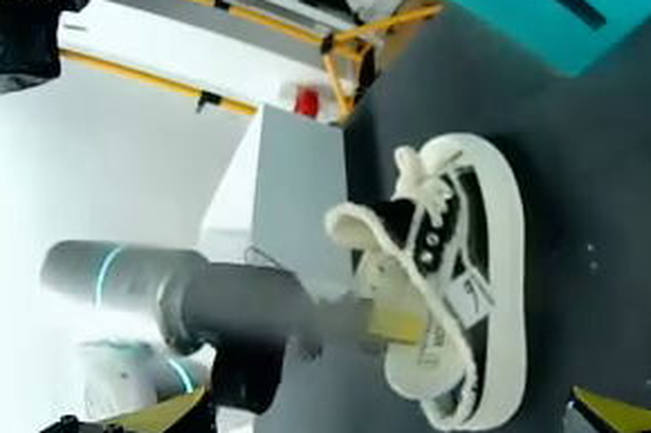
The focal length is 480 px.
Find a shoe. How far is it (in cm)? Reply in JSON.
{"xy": [443, 245], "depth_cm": 35.3}
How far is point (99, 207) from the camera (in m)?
1.64
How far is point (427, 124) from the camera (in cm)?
54.6
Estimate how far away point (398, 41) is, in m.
2.24
